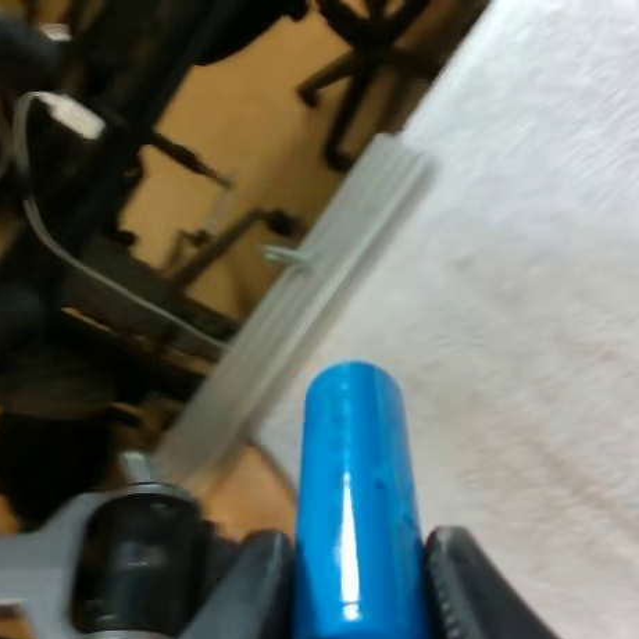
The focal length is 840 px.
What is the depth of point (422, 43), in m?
1.867
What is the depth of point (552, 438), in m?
0.477
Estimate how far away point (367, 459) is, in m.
0.105
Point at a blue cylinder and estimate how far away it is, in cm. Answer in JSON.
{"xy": [359, 603], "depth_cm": 8.4}
